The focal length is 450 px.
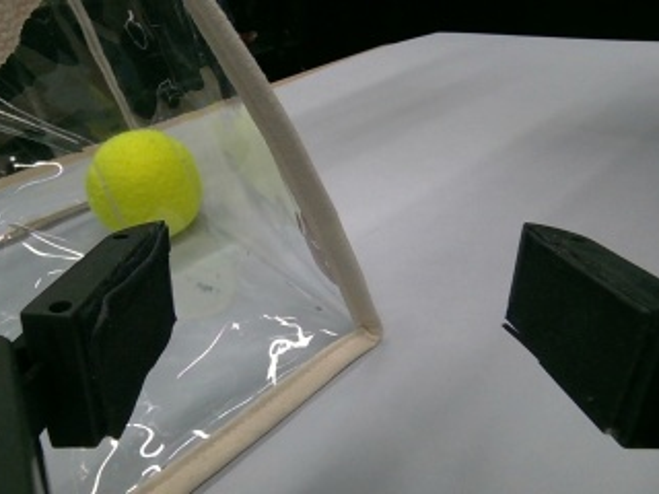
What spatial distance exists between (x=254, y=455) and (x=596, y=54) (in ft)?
1.848

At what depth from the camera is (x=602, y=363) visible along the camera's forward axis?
0.259ft

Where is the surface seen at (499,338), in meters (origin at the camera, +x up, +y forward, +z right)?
(-0.038, 0.188, 0.070)

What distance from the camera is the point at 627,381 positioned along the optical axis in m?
0.074

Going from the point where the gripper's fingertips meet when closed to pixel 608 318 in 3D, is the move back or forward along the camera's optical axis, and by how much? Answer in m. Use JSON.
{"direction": "back", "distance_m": 0.035}

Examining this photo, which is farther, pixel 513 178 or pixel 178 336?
pixel 513 178

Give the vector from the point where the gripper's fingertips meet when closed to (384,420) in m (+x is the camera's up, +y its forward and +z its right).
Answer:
(-0.061, 0.049, 0.014)

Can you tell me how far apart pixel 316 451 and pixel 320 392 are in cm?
2.5

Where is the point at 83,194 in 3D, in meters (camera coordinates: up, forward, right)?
(0.042, 0.347, -0.196)

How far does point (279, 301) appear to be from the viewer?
0.219m

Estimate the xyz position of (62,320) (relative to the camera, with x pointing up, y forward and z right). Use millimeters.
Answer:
(-11, 64, -39)

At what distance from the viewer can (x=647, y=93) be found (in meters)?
0.398

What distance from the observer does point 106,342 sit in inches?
2.76

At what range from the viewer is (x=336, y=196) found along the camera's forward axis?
30.2cm

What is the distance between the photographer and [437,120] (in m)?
0.398

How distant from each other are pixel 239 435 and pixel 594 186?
253 mm

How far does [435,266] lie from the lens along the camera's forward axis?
231 mm

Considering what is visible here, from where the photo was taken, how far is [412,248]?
0.806 feet

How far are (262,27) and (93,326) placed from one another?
1.317 m

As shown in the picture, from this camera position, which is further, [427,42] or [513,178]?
[427,42]

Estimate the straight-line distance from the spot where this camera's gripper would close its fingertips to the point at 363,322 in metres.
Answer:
0.085

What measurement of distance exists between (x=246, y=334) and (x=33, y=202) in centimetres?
25.4

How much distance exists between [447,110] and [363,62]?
0.229 metres

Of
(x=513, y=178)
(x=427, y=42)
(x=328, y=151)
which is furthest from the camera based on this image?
(x=427, y=42)

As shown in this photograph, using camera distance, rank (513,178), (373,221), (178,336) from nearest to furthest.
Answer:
1. (178,336)
2. (373,221)
3. (513,178)

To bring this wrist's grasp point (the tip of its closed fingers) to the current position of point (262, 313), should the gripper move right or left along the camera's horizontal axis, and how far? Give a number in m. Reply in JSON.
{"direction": "left", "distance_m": 0.037}
